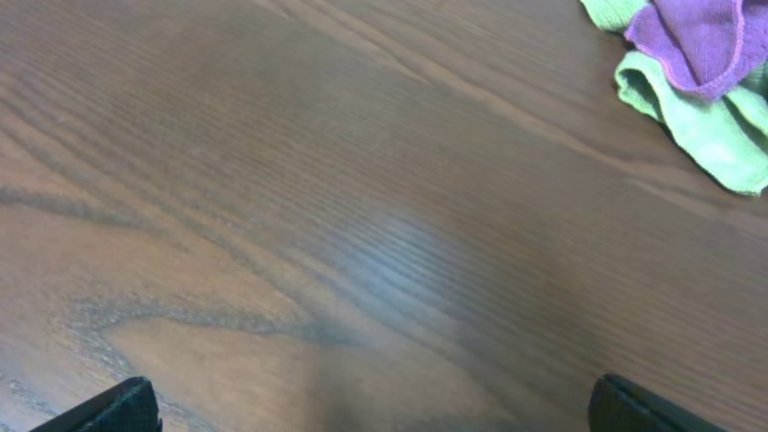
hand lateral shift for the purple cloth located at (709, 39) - Right by 22.5 cm.
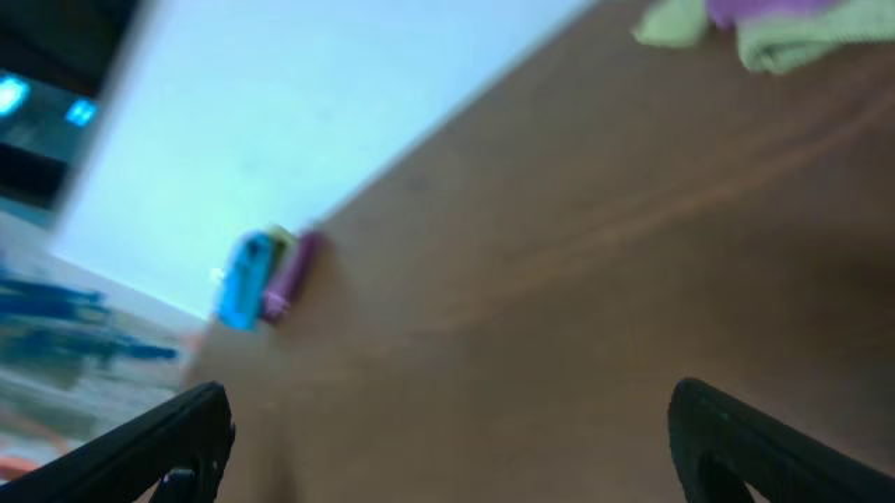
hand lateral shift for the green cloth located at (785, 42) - Right by 19.9 cm.
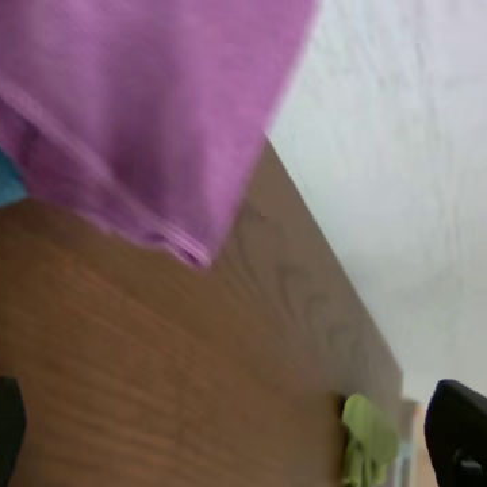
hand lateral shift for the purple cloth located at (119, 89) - Left by 3.0 cm.
